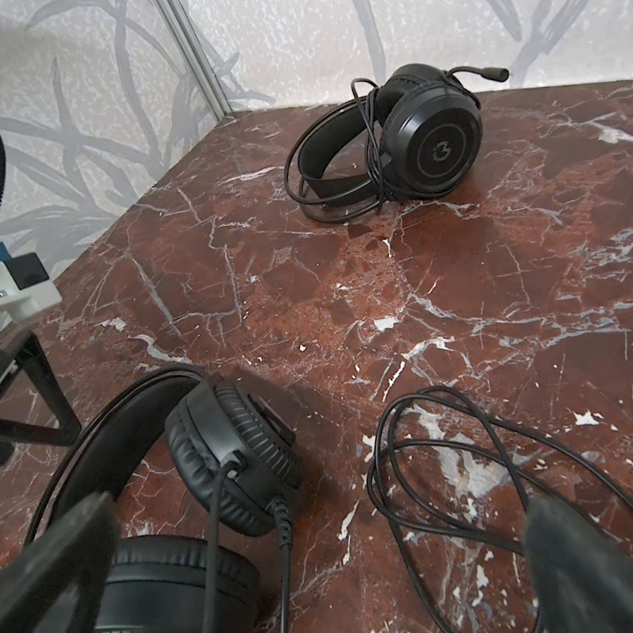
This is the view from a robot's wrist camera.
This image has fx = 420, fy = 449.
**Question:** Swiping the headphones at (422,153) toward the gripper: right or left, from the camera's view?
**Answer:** left

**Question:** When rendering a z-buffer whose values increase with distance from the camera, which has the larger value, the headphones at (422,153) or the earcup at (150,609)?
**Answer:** the headphones

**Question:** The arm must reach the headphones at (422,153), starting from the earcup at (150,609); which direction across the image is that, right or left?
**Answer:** right

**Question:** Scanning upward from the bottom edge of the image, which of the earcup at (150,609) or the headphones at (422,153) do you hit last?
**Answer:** the headphones

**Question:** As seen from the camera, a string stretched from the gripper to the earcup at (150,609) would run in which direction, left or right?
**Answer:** left

